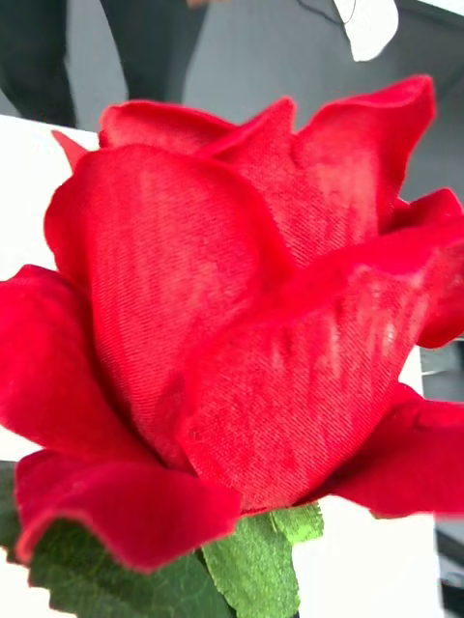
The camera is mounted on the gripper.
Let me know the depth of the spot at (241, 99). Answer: 137.5 centimetres
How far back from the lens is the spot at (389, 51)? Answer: 161.9 centimetres
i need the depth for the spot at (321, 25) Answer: 154.8 centimetres
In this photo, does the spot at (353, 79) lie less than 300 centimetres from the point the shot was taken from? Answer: yes
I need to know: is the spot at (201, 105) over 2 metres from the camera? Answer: no
